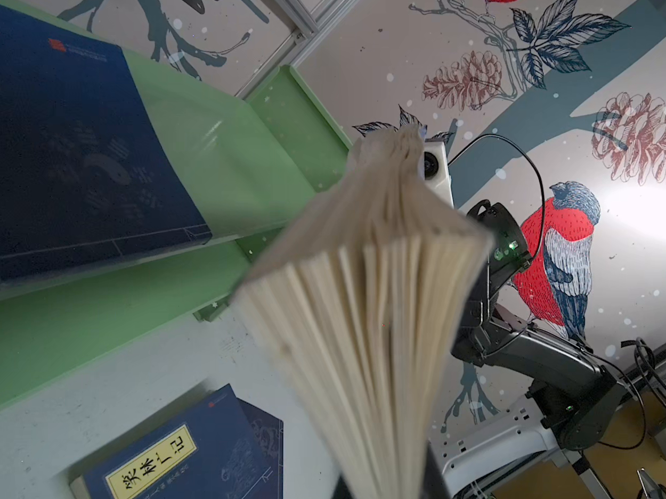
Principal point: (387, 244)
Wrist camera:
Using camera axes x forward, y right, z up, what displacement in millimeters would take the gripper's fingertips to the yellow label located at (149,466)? (278, -245, -168)
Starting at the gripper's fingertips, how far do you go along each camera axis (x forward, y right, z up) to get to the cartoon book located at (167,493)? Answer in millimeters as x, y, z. (277, -226, -194)
